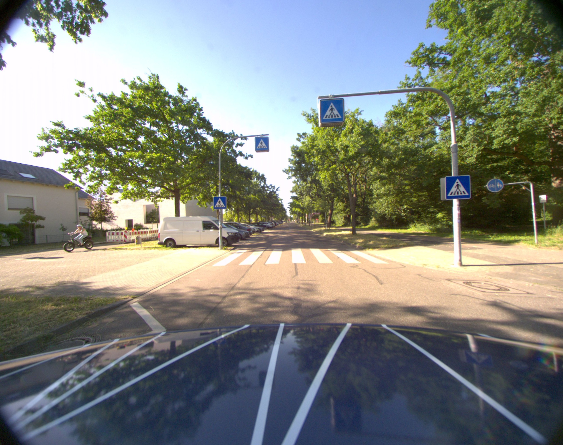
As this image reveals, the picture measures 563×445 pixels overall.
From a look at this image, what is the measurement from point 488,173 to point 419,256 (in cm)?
1318

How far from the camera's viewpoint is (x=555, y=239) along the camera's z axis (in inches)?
428

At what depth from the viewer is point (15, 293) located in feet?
17.1

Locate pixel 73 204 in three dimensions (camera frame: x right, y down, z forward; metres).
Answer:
(-26.85, -2.56, 25.39)

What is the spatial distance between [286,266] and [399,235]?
14338 millimetres

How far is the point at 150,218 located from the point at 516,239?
5588cm

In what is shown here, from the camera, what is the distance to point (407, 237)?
15.7m

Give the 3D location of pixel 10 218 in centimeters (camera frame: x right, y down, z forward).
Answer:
(-2795, -69, 2027)

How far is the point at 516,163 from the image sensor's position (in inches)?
639

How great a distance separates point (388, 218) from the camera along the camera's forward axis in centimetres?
2611

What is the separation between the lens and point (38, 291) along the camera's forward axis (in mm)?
5429

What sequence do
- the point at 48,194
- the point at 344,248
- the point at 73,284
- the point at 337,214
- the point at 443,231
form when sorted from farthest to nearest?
1. the point at 337,214
2. the point at 48,194
3. the point at 443,231
4. the point at 344,248
5. the point at 73,284

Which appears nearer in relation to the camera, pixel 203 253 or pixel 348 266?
pixel 348 266

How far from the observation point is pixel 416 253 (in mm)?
9262

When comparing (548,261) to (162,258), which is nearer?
(548,261)

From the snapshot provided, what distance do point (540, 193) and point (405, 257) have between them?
47.6ft

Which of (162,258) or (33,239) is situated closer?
(162,258)

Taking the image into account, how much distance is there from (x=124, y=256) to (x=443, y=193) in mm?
14759

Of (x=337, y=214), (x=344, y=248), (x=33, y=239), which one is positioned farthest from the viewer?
(x=337, y=214)

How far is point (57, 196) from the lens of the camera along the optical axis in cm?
2387

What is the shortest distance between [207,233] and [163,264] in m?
4.18

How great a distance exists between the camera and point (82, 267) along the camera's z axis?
841 cm

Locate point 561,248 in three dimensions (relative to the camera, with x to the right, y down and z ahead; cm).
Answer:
(1137, 99, 805)
